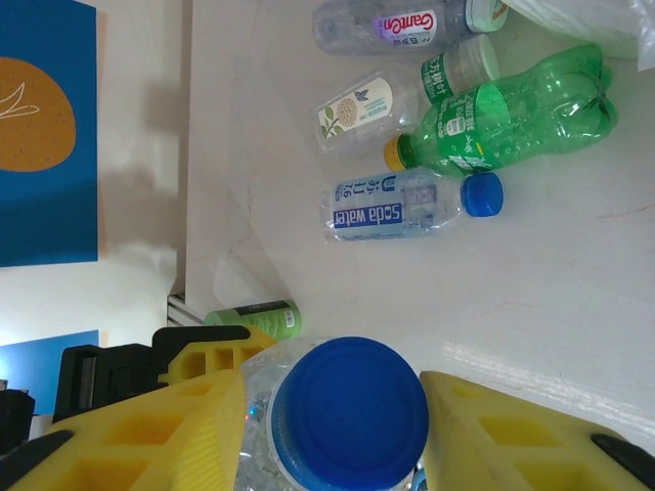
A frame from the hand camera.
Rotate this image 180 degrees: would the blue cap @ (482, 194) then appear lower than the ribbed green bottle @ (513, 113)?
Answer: no
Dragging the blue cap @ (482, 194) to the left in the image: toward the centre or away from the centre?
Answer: toward the centre
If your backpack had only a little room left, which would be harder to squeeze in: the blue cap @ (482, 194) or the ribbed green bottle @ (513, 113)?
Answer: the ribbed green bottle
